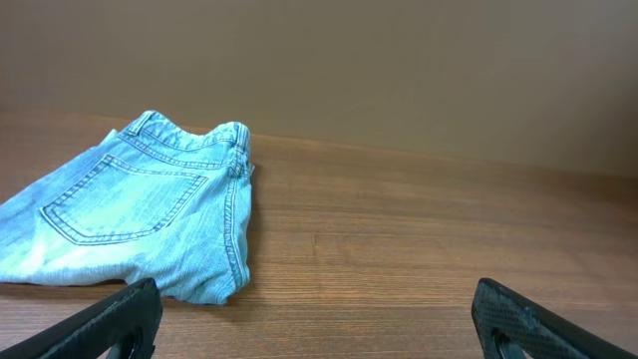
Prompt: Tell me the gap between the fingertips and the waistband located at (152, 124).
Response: About 41.3 centimetres

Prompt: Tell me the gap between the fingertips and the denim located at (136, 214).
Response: About 29.4 centimetres

